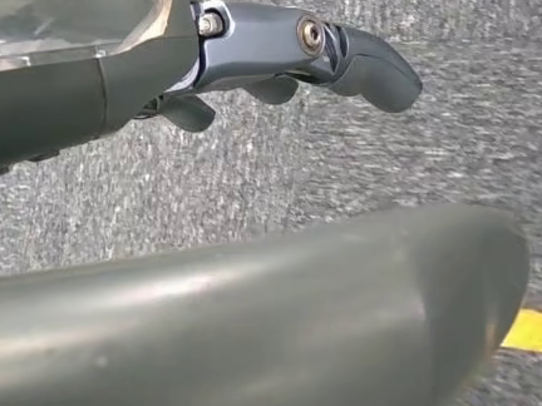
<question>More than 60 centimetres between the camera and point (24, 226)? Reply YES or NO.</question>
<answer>YES</answer>
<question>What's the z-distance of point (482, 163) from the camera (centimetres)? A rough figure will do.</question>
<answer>About 55 centimetres</answer>
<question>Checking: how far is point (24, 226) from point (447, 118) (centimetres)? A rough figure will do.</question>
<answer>About 60 centimetres</answer>
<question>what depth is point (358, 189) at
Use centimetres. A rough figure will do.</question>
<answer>About 60 centimetres</answer>
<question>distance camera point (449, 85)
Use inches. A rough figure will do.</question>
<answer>About 23 inches</answer>
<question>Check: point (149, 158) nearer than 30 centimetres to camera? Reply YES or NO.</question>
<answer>NO</answer>
